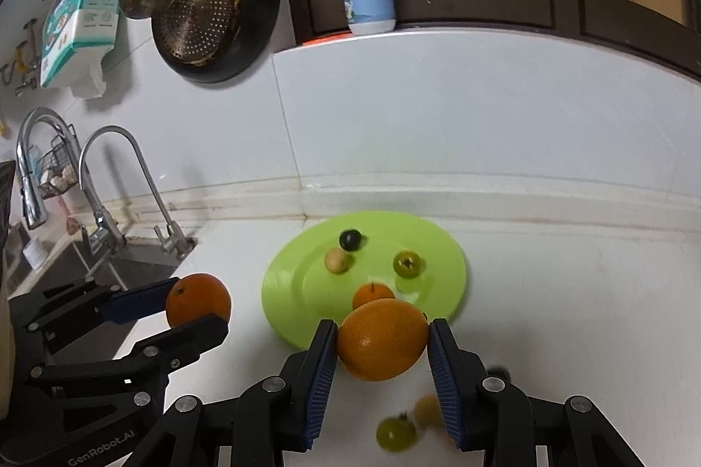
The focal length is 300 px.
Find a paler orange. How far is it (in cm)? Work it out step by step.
Pixel: (383, 339)
Edges: (342, 361), (425, 316)
Apparent size = sqrt((425 - 342)^2 + (361 - 316)^2) = 94 px
Actual size ≈ 3.6 cm
Distance from the camera = focal length * actual size / apparent size = 300 * 3.6 / 94 = 11.5 cm
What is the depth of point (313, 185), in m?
0.428
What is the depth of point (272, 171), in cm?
42.6
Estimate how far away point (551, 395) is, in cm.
19.8
